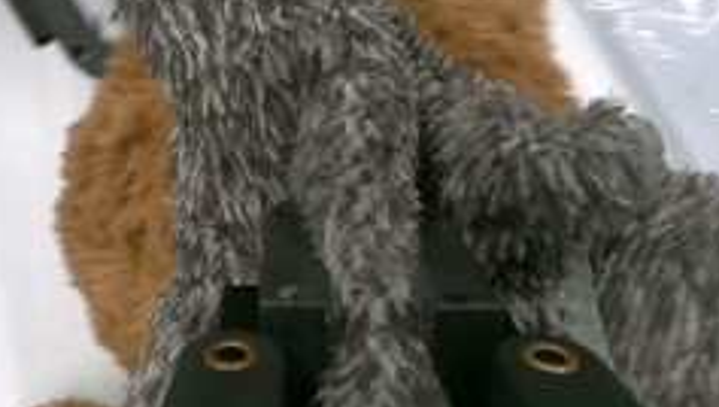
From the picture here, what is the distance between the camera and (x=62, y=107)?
0.849 feet

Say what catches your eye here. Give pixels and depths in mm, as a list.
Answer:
- grey scarf (310, 110): 96 mm

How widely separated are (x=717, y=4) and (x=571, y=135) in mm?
244

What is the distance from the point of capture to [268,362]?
0.221 ft

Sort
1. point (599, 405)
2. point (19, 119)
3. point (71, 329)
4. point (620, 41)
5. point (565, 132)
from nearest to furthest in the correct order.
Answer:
point (599, 405)
point (565, 132)
point (71, 329)
point (19, 119)
point (620, 41)

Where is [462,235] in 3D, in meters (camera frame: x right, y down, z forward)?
(0.014, 0.005, 0.097)

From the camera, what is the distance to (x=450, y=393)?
0.08 m

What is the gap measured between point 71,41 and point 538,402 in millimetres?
123

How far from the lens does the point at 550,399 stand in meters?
0.07

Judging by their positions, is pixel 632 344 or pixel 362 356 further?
pixel 632 344

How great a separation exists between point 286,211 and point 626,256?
52 mm

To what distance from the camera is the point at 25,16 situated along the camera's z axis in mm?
137

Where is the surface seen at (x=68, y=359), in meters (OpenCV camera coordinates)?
(-0.100, 0.054, 0.216)

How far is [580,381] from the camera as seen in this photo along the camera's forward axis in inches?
2.65

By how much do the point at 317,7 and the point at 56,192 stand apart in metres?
0.18

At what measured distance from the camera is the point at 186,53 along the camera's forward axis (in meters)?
0.10

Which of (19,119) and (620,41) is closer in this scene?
(19,119)

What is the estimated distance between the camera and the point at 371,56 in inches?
3.79
